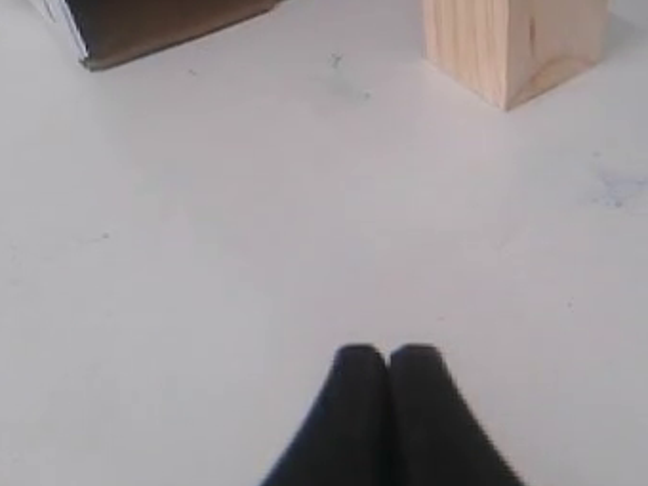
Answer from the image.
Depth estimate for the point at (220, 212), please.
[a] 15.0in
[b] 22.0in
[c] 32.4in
[a]
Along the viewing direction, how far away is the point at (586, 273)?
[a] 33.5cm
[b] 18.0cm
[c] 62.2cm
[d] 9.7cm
[a]
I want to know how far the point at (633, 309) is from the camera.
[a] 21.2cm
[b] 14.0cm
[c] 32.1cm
[c]
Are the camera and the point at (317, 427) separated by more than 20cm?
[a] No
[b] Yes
[a]
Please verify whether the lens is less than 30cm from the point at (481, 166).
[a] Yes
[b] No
[b]
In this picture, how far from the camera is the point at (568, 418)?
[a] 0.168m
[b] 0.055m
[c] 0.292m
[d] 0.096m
[c]
